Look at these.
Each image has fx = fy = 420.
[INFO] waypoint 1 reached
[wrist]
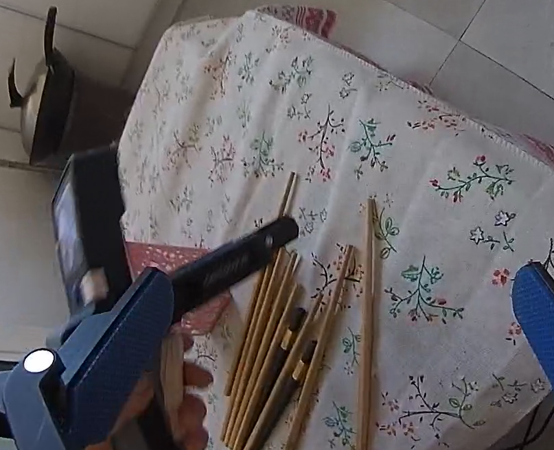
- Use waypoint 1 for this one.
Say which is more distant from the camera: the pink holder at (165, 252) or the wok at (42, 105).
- the wok
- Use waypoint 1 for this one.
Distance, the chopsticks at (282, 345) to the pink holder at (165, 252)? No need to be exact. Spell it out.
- fifteen centimetres
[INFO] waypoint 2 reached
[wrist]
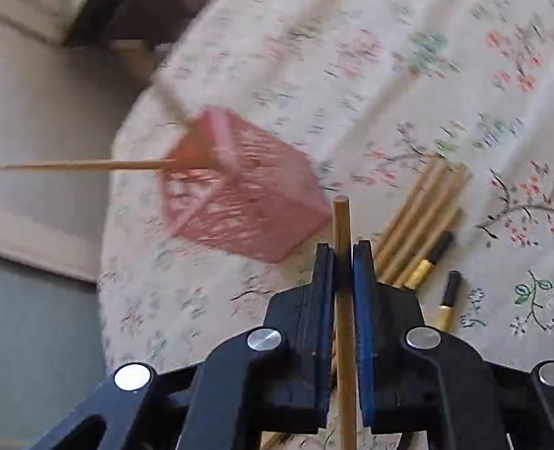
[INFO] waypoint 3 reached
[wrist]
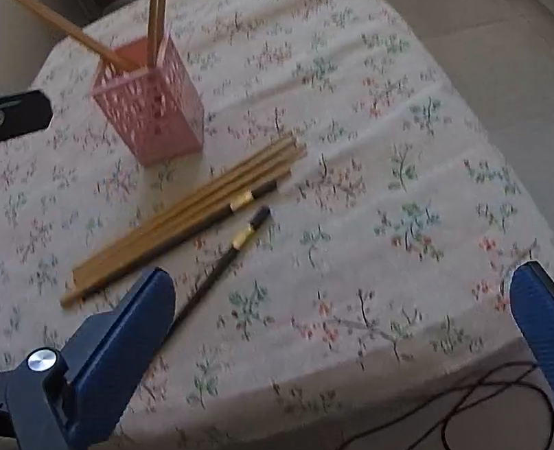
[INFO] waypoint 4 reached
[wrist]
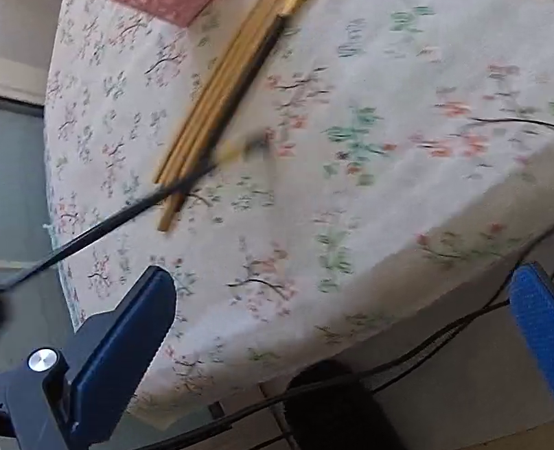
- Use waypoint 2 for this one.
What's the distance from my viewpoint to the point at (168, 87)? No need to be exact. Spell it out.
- fifty-five centimetres
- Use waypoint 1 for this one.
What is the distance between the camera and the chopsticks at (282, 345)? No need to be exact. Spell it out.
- thirty-five centimetres
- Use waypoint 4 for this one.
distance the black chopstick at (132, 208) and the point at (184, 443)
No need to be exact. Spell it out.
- thirty-one centimetres
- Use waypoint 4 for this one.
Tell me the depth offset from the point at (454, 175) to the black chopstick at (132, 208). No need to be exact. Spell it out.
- seventeen centimetres
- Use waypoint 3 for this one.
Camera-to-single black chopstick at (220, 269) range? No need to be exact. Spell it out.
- thirty-two centimetres
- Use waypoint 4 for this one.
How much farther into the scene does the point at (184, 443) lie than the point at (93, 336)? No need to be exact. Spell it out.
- thirty-eight centimetres
